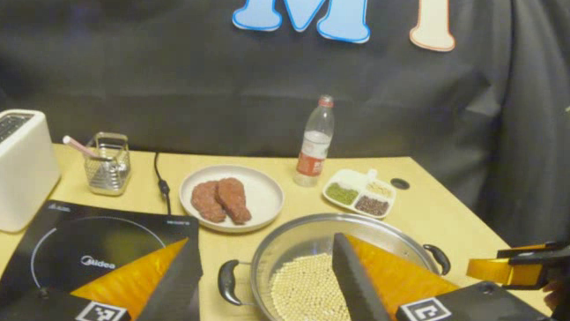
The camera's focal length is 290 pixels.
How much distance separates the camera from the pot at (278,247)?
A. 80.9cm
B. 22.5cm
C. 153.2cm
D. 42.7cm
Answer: D
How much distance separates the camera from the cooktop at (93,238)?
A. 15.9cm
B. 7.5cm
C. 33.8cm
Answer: C
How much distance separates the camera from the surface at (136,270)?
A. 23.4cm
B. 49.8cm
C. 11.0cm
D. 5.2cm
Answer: C
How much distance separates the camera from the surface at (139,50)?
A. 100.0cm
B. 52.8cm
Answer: B
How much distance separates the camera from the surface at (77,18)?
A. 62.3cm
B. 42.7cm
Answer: B
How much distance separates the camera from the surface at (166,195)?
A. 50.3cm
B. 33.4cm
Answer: A
